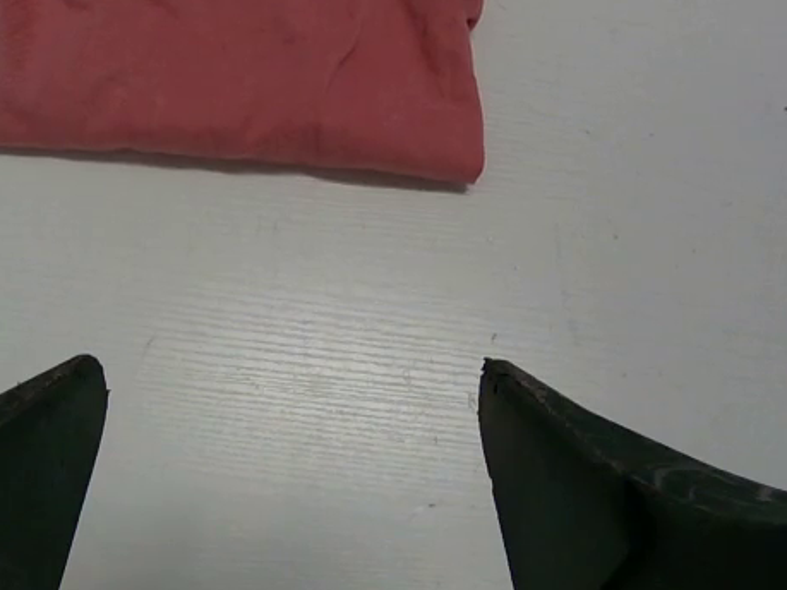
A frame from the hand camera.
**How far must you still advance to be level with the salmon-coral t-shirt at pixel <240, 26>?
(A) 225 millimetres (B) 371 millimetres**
(A) 225 millimetres

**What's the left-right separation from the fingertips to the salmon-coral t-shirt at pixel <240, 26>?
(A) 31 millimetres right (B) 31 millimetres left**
(B) 31 millimetres left

